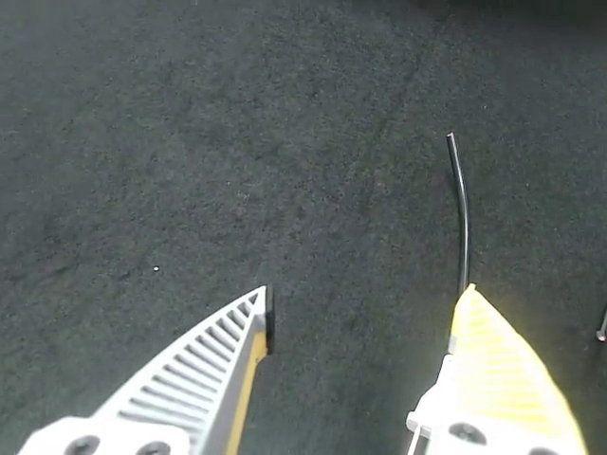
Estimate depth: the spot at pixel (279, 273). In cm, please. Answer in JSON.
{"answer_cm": 22.0}

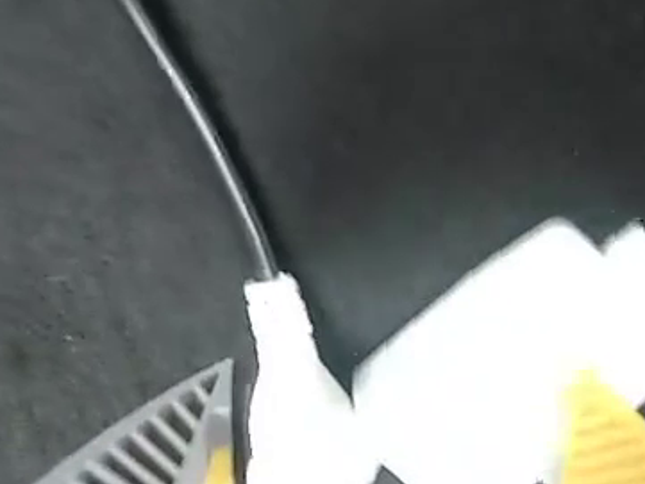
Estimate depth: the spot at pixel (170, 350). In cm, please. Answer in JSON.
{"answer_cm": 15.0}

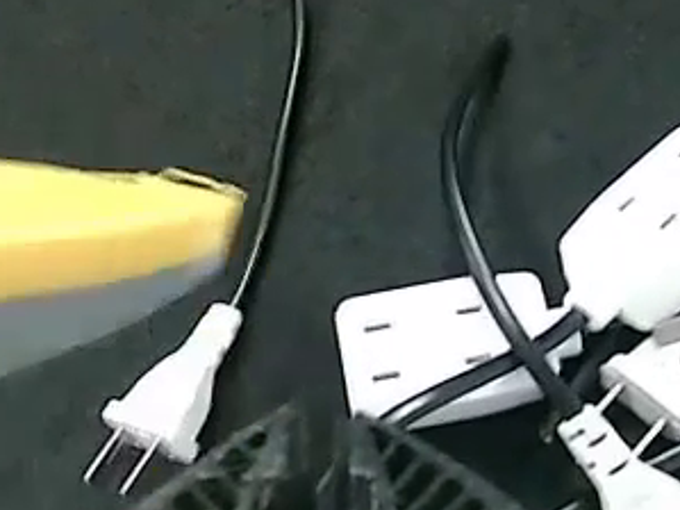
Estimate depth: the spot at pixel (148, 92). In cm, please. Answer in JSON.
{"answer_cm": 29.0}

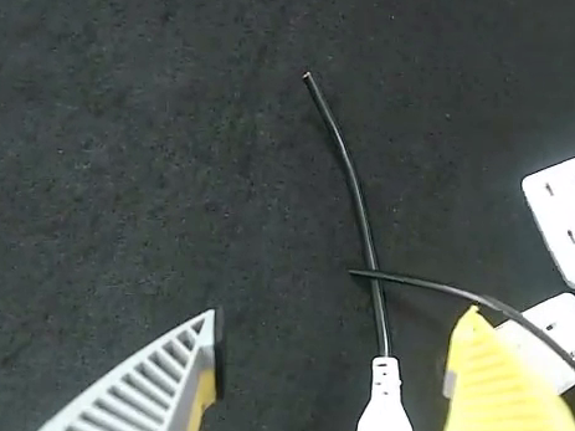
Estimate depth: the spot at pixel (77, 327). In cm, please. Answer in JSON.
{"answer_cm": 20.8}

